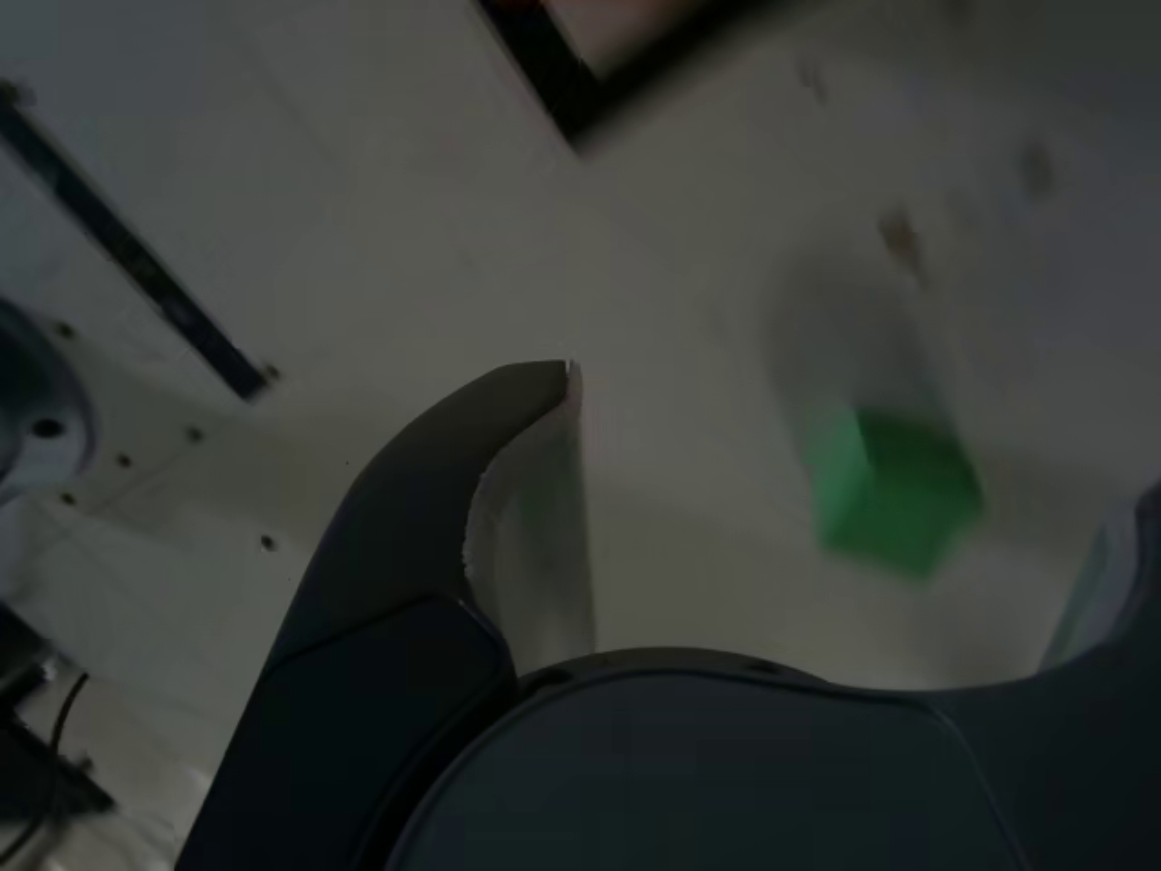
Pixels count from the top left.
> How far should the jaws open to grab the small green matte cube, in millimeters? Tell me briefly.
That'd be about 61 millimeters.
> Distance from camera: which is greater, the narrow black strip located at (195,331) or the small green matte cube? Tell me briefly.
Probably the narrow black strip.
